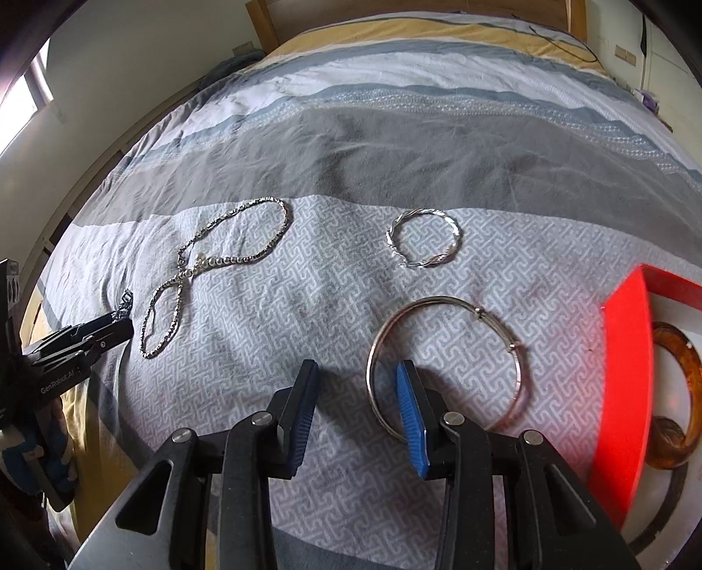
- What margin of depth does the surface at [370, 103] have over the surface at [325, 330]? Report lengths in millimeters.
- around 121 mm
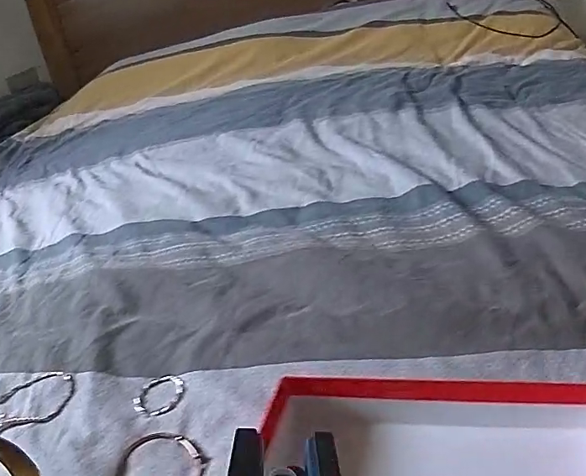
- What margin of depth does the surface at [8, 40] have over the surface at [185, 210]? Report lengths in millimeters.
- around 1167 mm
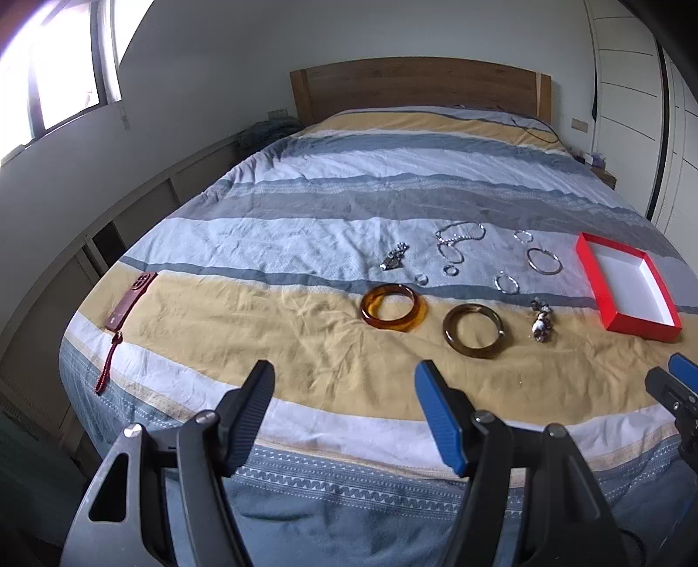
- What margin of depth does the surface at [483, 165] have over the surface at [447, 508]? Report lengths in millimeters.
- around 559 mm
